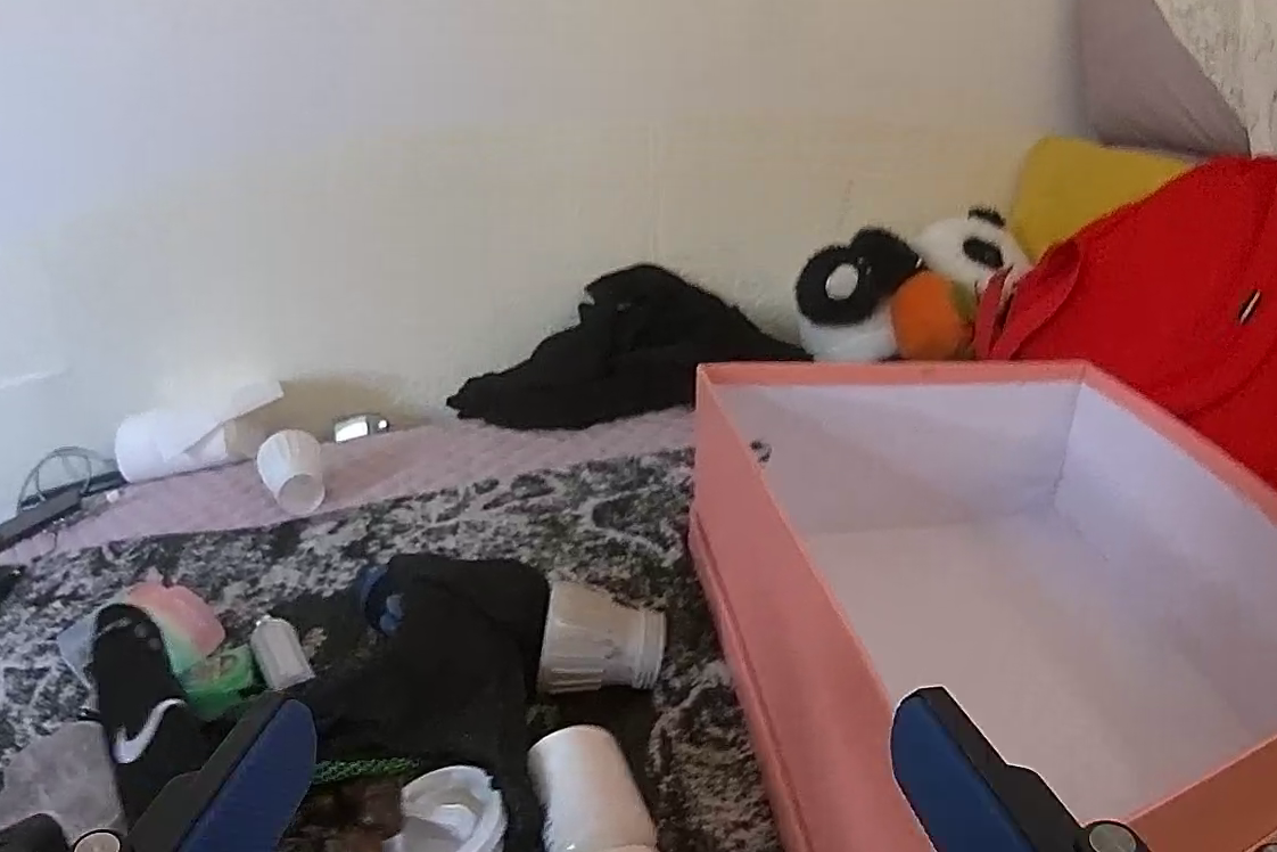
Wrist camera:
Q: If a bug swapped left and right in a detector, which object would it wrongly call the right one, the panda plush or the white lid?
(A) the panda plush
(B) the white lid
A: (B) the white lid
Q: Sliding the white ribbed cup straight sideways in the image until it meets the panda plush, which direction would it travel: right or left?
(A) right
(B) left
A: (A) right
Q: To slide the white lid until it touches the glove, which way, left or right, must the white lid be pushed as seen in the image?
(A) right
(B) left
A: (B) left
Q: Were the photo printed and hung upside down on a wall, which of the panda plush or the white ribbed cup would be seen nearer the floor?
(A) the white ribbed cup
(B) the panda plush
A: (B) the panda plush
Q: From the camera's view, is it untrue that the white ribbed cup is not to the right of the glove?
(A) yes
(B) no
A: (A) yes
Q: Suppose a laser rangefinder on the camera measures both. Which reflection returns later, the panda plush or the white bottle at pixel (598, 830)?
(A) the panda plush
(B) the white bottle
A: (A) the panda plush
